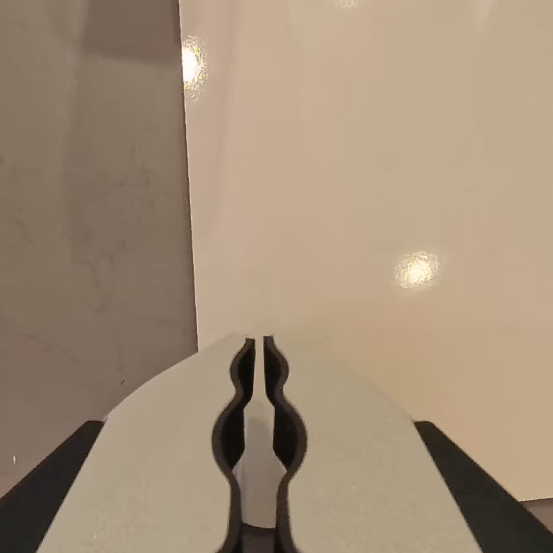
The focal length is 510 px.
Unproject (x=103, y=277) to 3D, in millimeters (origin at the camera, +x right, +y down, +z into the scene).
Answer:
(-54, 2, 158)

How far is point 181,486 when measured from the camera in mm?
75

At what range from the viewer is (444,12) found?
0.224 metres

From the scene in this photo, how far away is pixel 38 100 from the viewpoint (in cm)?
17.1

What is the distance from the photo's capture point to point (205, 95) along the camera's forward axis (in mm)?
187

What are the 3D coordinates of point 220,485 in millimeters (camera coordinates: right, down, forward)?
(-9, 34, 75)

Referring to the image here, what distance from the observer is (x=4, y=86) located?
0.170 meters

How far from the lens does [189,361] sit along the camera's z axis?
0.109 meters

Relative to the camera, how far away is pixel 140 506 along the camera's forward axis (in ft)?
0.232

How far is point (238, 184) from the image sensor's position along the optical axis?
7.06 inches

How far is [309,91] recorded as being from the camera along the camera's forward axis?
198 mm
